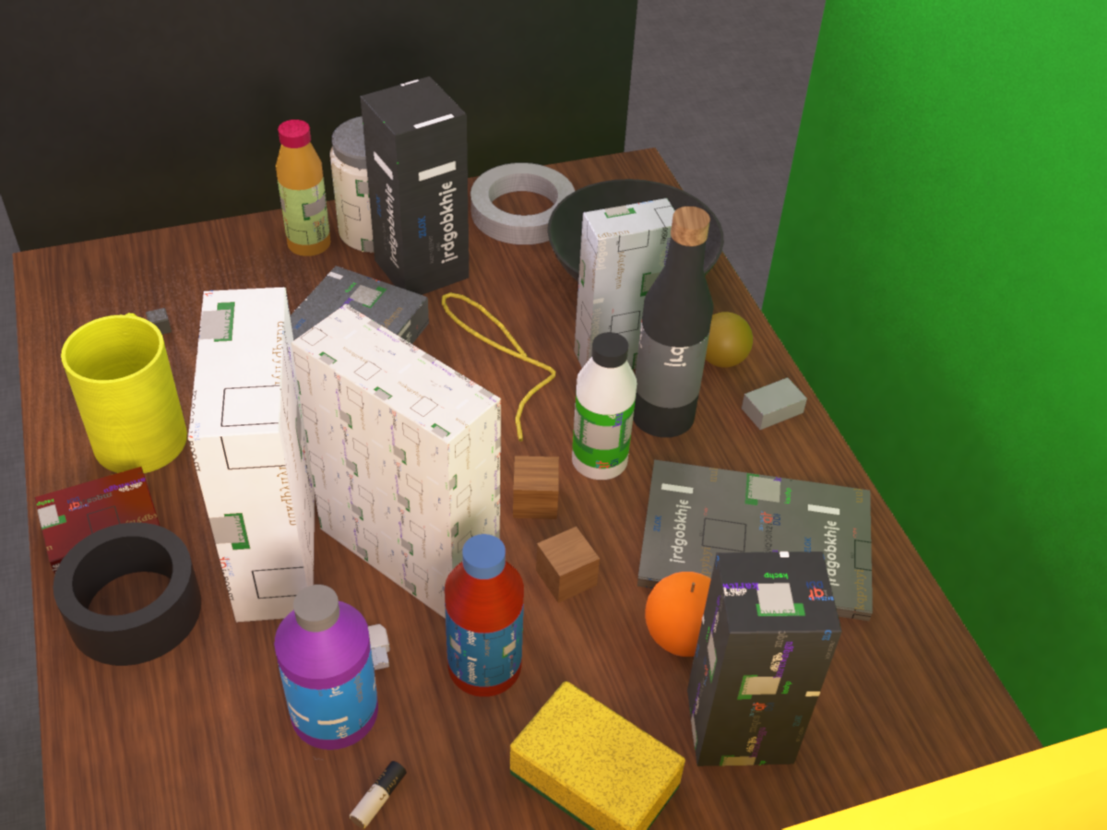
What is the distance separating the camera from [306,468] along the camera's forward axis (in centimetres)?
104.4

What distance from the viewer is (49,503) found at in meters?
1.053

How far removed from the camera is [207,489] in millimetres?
890

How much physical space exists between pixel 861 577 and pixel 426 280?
52.3 centimetres

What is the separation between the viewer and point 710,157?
306.2 centimetres

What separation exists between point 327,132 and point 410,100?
0.318 m

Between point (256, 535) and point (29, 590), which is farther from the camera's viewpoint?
point (29, 590)

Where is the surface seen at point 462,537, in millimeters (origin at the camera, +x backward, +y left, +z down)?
(-947, 68, 92)

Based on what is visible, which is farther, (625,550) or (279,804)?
(625,550)

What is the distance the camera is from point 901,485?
1487 millimetres

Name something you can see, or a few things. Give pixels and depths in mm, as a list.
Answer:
- cube (160, 320): 1221 mm
- bottle (674, 332): 1068 mm

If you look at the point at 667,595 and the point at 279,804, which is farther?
the point at 667,595

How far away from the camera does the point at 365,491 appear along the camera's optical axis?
978 mm

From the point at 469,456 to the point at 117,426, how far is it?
1.167ft

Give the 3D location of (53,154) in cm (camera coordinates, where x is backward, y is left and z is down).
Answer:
(-137.4, 54.4, -28.4)

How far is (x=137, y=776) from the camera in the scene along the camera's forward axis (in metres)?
0.917

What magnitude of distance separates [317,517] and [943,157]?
2.339 feet

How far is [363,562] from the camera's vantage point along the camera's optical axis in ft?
3.462
